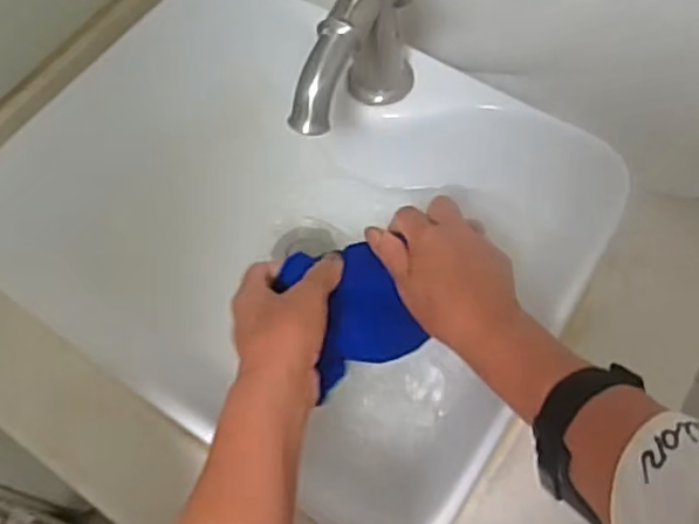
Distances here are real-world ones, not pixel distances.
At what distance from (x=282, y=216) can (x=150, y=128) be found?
0.471 feet

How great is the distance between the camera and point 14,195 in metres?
0.583

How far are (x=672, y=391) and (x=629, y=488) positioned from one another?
31.3 cm

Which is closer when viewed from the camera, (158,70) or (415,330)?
(415,330)

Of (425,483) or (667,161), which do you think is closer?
(425,483)

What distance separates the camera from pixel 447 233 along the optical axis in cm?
50.9

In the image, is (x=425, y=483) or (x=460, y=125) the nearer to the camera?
(x=425, y=483)

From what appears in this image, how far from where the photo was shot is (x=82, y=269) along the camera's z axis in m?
0.601

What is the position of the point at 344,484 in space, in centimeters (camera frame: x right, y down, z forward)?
(-0.2, 16.6, 55.6)

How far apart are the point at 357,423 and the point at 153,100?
324mm

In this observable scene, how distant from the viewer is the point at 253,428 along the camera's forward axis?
39.5cm

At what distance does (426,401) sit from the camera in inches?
23.33

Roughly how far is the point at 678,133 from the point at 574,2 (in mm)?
162

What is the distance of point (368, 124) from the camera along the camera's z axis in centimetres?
67.9

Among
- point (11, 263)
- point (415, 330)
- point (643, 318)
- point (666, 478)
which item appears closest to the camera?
point (666, 478)

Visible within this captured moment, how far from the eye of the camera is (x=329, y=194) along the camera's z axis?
694mm

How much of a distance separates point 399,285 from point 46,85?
0.453 metres

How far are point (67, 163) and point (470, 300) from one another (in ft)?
1.155

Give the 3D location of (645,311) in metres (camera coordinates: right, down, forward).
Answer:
(0.270, 0.044, 0.647)

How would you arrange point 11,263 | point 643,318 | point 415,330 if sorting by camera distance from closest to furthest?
point 415,330
point 11,263
point 643,318

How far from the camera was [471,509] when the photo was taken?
0.590 meters

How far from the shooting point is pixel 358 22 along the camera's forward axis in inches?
19.74

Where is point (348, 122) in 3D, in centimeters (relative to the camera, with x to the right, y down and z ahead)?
(0.0, -12.7, 64.0)
